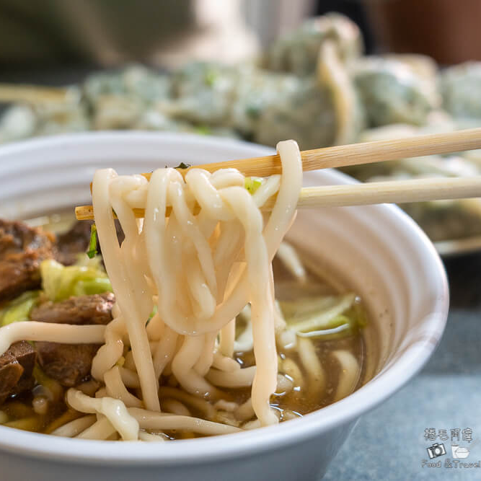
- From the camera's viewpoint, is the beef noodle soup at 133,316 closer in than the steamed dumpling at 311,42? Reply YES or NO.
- YES.
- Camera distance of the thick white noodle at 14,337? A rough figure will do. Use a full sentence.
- The distance between the lens and the thick white noodle at 14,337 is 11 inches.
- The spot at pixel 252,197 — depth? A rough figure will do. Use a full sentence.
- From where the picture was taken, the spot at pixel 252,197 is about 10 inches away.
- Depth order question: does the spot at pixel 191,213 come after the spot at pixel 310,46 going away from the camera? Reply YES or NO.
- NO.
